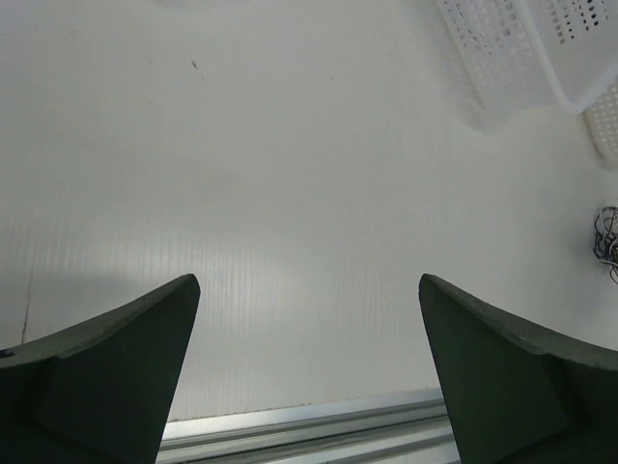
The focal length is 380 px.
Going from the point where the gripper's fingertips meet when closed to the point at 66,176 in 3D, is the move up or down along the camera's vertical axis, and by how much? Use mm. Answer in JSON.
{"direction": "up", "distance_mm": 61}

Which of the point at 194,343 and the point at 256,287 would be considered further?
the point at 256,287

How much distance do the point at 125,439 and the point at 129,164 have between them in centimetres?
22.4

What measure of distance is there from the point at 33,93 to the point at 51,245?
0.334 feet

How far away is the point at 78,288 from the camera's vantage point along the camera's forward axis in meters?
0.254

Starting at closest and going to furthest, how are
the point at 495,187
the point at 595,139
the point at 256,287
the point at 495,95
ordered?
the point at 256,287 < the point at 495,95 < the point at 495,187 < the point at 595,139

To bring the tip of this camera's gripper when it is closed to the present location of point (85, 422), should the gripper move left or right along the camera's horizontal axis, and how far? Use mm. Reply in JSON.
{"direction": "left", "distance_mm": 41}

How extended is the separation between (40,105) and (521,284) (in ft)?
1.814

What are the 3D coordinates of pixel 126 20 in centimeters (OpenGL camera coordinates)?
(-12.7, 16.5, -28.1)

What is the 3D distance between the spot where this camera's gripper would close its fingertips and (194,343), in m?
0.169

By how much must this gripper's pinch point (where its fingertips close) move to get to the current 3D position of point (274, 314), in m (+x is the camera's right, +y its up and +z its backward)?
(-0.018, -0.046, -0.171)

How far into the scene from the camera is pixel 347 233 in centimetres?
36.2

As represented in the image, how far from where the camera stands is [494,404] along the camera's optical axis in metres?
0.086

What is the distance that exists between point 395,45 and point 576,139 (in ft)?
1.351

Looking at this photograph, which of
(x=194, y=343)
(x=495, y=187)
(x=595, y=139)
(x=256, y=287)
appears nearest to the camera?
(x=194, y=343)

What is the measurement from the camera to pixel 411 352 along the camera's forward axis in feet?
1.285

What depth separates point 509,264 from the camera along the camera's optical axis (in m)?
0.485

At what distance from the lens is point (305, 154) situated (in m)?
0.346

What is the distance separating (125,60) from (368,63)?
0.238m

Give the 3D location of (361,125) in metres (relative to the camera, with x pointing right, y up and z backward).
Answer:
(0.065, 0.118, -0.381)

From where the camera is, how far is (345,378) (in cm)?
34.9

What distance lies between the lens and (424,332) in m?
0.402

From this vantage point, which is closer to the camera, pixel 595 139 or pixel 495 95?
pixel 495 95

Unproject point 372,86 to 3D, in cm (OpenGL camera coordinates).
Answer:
(7.9, 16.2, -39.2)

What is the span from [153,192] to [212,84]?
4.11 inches

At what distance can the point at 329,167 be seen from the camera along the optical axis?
1.175 ft

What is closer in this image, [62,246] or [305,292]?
[62,246]
